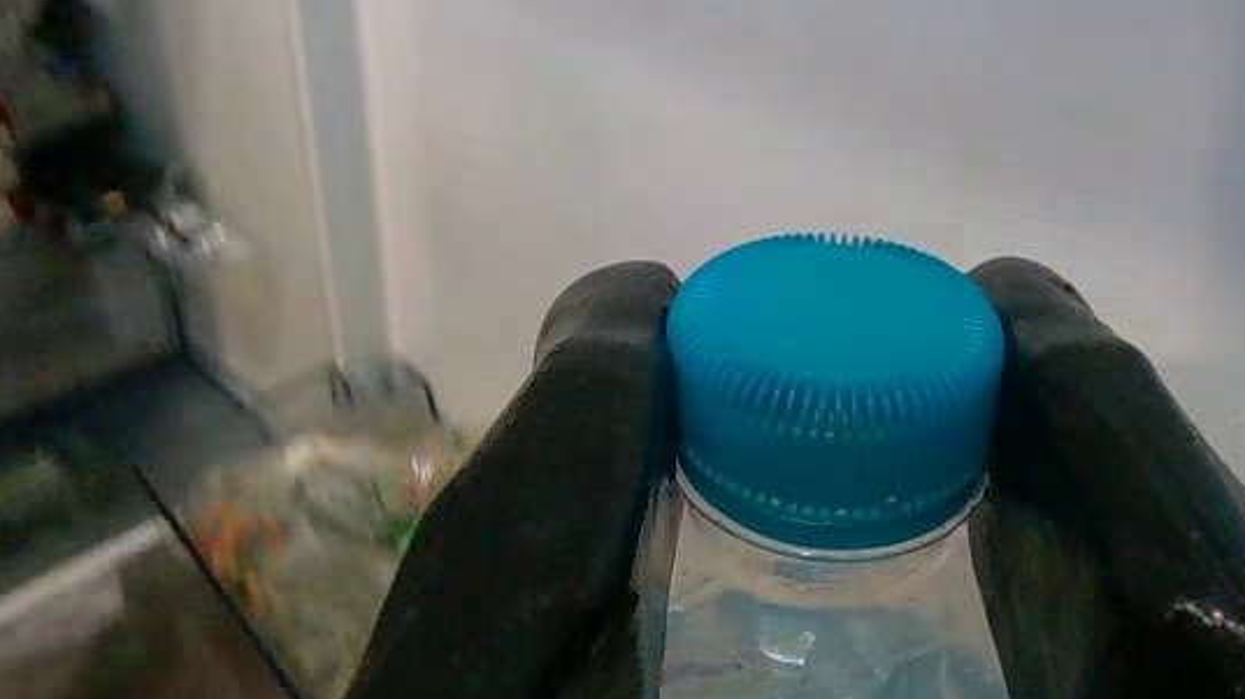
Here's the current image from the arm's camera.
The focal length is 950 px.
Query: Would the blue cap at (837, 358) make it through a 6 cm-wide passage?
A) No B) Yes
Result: B) Yes
